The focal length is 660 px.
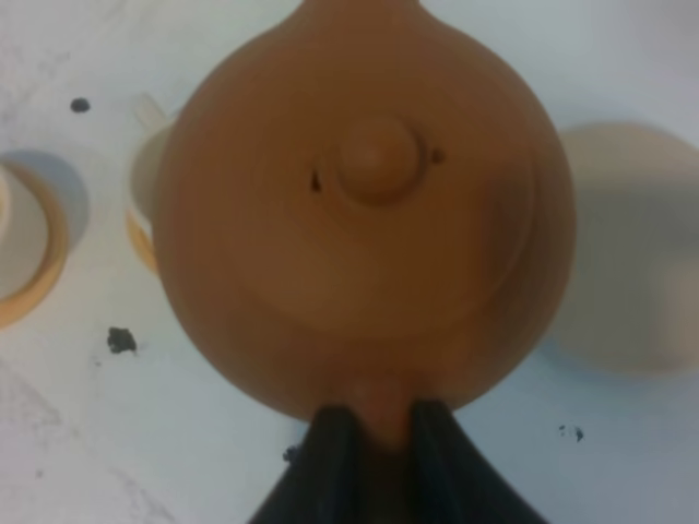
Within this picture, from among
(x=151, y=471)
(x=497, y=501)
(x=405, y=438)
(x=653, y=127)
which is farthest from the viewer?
(x=653, y=127)

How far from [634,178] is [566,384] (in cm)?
8.4

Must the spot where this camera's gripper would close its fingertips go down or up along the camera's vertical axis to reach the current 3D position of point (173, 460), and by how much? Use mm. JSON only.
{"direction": "down", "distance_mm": 37}

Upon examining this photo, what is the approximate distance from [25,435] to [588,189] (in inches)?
8.85

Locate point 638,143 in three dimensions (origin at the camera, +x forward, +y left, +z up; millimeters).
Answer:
(260, -114, 48)

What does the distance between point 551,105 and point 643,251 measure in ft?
0.26

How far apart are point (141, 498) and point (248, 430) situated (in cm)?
4.2

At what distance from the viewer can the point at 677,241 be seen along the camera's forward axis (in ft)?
0.82

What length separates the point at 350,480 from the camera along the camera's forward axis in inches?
3.89

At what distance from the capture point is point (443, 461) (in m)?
0.09

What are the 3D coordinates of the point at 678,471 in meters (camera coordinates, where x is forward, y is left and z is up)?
(0.241, -0.120, -0.074)

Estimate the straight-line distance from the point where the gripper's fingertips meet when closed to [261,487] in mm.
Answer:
126

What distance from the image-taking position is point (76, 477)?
23.0cm

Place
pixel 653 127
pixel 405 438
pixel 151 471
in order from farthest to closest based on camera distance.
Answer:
pixel 653 127, pixel 151 471, pixel 405 438

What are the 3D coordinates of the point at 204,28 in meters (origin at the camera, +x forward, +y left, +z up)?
(0.294, 0.063, 0.106)

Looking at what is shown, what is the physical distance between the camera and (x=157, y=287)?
24.8 cm

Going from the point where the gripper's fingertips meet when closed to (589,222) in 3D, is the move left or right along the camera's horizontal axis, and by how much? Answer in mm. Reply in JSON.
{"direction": "right", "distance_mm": 88}

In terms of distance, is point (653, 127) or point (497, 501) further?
point (653, 127)

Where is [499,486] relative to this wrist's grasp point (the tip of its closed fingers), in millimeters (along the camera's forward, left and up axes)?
(-33, -15, 2)

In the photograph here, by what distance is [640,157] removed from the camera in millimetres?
259

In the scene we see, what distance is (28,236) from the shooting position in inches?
9.15

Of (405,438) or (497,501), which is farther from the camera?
(405,438)

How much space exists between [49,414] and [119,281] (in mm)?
52

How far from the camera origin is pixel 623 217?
0.830 ft

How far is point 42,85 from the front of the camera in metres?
0.28

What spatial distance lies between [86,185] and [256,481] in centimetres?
13.3
